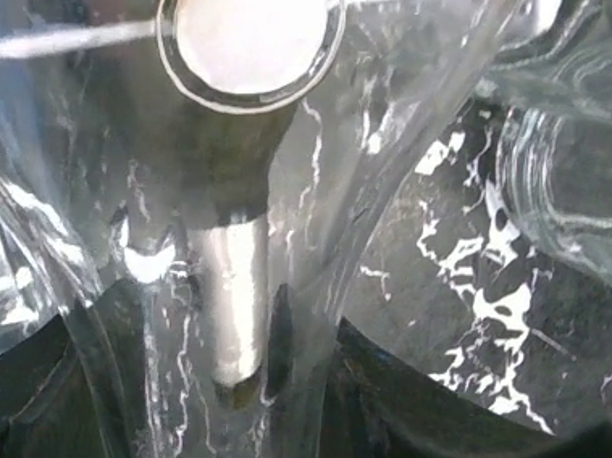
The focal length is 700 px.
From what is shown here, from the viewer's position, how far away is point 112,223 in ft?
0.309

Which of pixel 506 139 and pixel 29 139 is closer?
pixel 29 139

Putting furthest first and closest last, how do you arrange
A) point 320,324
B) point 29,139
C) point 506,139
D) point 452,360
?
point 452,360 > point 506,139 > point 320,324 > point 29,139

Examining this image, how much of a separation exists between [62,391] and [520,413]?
29.5 centimetres

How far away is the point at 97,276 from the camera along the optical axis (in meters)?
0.096

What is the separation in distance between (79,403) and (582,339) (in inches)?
11.57

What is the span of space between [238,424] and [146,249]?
0.029 meters

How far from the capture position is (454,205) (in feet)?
0.976

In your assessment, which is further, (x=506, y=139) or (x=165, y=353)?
(x=506, y=139)

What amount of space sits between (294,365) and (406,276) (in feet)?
0.656

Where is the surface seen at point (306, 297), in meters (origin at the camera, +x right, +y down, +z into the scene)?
(0.000, 0.010, 0.105)

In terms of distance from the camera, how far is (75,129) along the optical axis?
0.092 metres

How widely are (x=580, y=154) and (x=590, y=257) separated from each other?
4.3 cm

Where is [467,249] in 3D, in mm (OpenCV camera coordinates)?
(67, 8, 306)

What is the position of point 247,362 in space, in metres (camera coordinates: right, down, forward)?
(-0.009, 0.019, 0.102)

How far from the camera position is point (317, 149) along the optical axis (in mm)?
100

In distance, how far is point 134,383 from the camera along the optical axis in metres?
0.100

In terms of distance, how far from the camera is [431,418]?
79 mm

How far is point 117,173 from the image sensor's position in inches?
3.68

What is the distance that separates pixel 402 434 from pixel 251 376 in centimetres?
3.7

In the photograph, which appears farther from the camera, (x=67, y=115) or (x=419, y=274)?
(x=419, y=274)

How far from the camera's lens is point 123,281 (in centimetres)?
9.6

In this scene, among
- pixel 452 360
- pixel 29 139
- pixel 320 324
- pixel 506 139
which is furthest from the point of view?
pixel 452 360
